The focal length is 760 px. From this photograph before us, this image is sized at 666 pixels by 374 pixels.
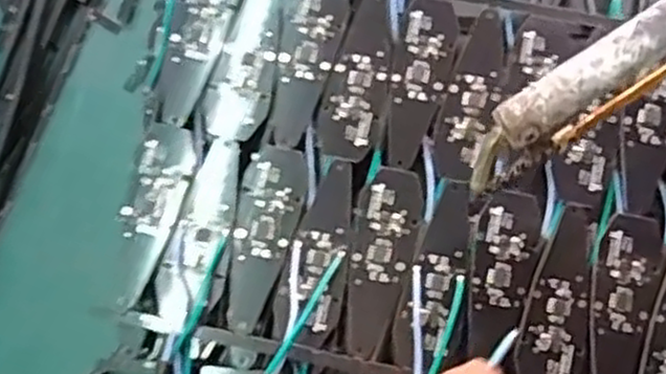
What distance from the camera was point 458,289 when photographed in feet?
0.88

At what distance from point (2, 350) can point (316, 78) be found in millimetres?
159

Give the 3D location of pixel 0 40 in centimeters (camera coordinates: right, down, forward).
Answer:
(-13.7, -6.1, 33.9)

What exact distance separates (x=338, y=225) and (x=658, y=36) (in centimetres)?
13.2

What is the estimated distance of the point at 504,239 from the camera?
0.883ft

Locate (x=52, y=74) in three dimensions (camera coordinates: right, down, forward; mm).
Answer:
(-115, -47, 334)

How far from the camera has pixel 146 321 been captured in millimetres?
285

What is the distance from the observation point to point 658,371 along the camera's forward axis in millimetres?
253

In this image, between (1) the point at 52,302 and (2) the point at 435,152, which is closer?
(2) the point at 435,152

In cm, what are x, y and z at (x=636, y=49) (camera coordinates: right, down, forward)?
(8.0, -3.6, 19.3)

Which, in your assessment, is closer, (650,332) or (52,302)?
(650,332)

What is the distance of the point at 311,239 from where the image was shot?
0.921 feet

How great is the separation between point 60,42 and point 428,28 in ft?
0.51

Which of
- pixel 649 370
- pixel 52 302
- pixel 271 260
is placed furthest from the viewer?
pixel 52 302

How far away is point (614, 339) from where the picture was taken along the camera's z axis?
0.26 m

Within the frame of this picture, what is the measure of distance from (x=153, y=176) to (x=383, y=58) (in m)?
0.10

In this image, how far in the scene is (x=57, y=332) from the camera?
306 mm

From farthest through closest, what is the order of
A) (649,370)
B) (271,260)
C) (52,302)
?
(52,302) → (271,260) → (649,370)

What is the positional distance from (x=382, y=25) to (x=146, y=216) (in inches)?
4.46

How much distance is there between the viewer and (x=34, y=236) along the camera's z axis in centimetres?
31.9

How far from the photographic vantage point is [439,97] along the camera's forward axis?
28.2cm

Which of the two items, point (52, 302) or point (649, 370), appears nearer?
point (649, 370)

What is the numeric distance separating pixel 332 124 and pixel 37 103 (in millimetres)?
129
